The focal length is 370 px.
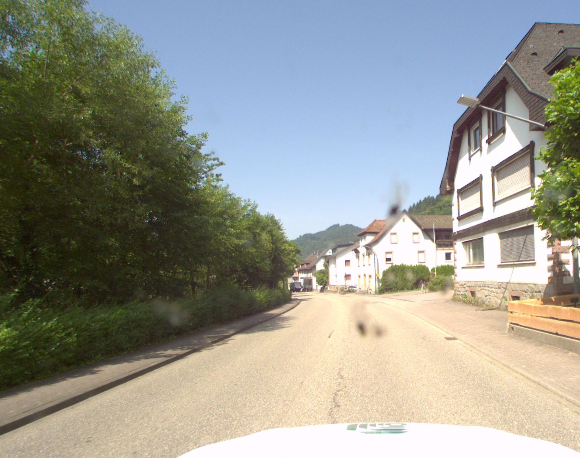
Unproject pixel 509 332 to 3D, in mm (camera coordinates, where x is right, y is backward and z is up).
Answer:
(5742, -8551, -2631)

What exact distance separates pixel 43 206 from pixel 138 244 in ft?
9.36

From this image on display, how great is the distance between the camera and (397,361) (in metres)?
6.76

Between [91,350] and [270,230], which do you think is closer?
[91,350]

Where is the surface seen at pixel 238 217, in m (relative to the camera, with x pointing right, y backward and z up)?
(-3.57, -29.59, 0.76)

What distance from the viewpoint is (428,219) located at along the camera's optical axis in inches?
2189

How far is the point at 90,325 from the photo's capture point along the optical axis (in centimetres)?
887

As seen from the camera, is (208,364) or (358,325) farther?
(358,325)

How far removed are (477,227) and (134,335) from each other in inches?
591

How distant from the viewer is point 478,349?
7.39 meters

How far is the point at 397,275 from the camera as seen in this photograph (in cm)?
4673

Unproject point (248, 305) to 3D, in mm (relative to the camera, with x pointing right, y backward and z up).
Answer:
(-2087, -20602, -4100)

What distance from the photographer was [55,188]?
12.4 metres

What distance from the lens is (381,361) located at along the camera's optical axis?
270 inches

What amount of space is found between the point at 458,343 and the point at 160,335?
28.4 ft

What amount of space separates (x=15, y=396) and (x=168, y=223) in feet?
33.1

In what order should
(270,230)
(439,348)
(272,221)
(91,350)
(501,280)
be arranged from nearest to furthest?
(439,348)
(91,350)
(501,280)
(270,230)
(272,221)

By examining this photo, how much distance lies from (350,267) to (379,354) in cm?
6988

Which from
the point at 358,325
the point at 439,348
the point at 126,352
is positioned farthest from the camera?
the point at 358,325

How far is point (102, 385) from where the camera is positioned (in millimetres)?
6890

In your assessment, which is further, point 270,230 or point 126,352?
point 270,230

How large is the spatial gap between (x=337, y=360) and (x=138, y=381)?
3.70 metres

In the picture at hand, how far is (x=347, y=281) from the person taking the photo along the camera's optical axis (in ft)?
249
